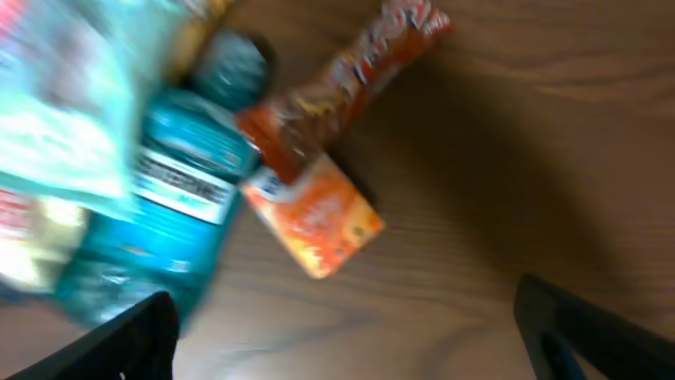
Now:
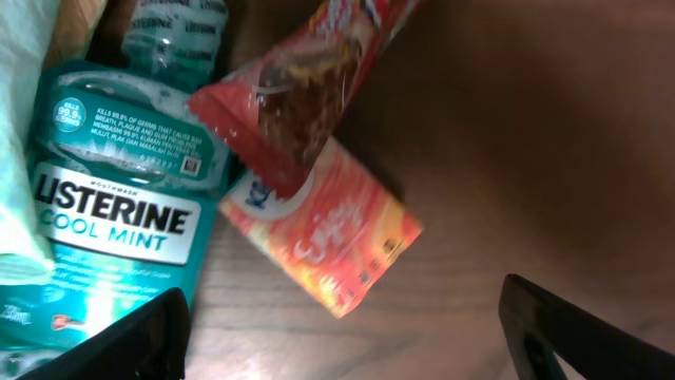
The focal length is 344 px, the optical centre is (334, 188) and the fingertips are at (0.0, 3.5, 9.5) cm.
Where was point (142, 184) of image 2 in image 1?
[201, 167]
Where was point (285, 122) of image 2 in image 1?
[294, 137]
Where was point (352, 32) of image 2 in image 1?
[344, 84]
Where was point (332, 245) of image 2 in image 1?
[319, 226]
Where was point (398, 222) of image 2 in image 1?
[367, 216]
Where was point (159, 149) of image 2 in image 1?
[214, 146]
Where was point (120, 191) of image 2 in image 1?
[188, 171]
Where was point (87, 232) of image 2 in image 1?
[162, 194]
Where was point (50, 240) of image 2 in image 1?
[139, 196]
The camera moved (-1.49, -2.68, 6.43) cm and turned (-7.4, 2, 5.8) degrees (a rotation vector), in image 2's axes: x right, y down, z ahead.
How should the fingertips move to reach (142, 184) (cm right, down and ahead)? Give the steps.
Same point in image 1: (201, 167)
Lens distortion: small
Corrected for the turn = (201, 167) rotated by (7.4, -2, -5.8) degrees = (181, 136)
Parallax in y = 136 - 184 = -48 px
Pixels from centre = 136 - 188 = -52 px
Depth = (focal length * move down - pixels from centre * move ahead) / parallax = (344 * (-2.68) - (-52) * 6.43) / (-48) = (-921.92 - (-334.36)) / (-48) = -587.56 / (-48) = 12.2 cm
Right of the camera = (x - centre x) * depth / focal length = (142 - 334) * 12.2 / 344 = -6.8 cm
Down from the camera = (y - centre y) * depth / focal length = (184 - 188) * 12.2 / 344 = -0.1 cm
From the fingertips = (right, down, depth) - fingertips = (-6.8, -0.1, 12.2) - (0.0, 3.5, 9.5) = (-6.8, -3.6, 2.7) cm
Would closing now pinch that exact spot? no
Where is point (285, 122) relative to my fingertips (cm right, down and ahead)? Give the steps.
Same point in image 1: (294, 137)
Lens distortion: small
Corrected for the turn = (294, 137) rotated by (7.4, -2, -5.8) degrees = (273, 95)
Parallax in y = 95 - 122 = -27 px
Pixels from centre = 95 - 188 = -93 px
Depth = (focal length * move down - pixels from centre * move ahead) / parallax = (344 * (-2.68) - (-93) * 6.43) / (-27) = (-921.92 - (-597.99)) / (-27) = -323.93 / (-27) = 12.0 cm
Right of the camera = (x - centre x) * depth / focal length = (285 - 334) * 12.0 / 344 = -1.7 cm
Down from the camera = (y - centre y) * depth / focal length = (122 - 188) * 12.0 / 344 = -2.3 cm
From the fingertips = (right, down, depth) - fingertips = (-1.7, -2.3, 12.0) - (0.0, 3.5, 9.5) = (-1.7, -5.8, 2.5) cm
Would closing now pinch that exact spot? no
